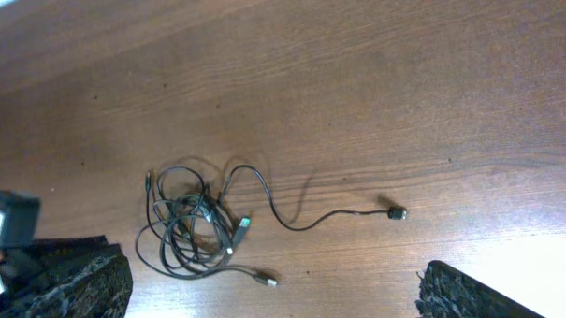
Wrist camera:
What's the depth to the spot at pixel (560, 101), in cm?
32.6cm
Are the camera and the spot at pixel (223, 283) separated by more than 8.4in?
Yep
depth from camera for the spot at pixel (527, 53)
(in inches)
13.1in
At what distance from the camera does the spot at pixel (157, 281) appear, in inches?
18.3in
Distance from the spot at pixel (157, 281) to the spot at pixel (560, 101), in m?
0.571m
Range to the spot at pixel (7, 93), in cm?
53.8cm
